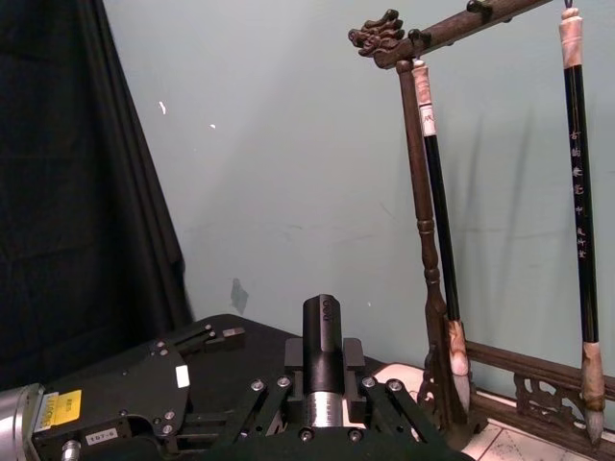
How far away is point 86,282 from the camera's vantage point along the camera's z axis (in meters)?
0.80

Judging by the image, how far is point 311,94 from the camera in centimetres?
49.1

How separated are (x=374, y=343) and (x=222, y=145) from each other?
1.359ft

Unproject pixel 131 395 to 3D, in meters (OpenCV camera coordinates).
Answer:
(-0.121, 0.115, 0.262)

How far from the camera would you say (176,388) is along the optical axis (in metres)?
0.27

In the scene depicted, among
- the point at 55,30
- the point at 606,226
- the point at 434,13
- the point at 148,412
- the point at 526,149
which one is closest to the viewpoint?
the point at 148,412

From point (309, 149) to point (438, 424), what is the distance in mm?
357

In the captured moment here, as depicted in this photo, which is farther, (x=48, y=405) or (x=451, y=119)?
(x=451, y=119)

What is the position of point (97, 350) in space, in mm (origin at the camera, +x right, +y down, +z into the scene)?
(-447, 258, 809)

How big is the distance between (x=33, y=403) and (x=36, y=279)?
0.60 meters

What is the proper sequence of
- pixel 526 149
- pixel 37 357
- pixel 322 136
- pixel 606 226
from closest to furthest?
pixel 606 226 → pixel 526 149 → pixel 322 136 → pixel 37 357

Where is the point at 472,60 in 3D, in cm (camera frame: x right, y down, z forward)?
(15.0, -15.4, 33.8)

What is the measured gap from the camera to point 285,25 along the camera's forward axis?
1.608 feet

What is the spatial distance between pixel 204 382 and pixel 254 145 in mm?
362

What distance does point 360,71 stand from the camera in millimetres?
430

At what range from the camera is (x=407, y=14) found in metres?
0.37

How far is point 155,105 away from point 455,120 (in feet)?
2.18

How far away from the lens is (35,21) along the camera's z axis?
755 millimetres

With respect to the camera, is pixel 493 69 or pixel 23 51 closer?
pixel 493 69

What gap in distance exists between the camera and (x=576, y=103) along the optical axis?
0.642ft

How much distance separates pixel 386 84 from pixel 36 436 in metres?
0.43

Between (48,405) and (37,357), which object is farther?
(37,357)

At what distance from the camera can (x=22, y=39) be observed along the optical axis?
73.8 cm
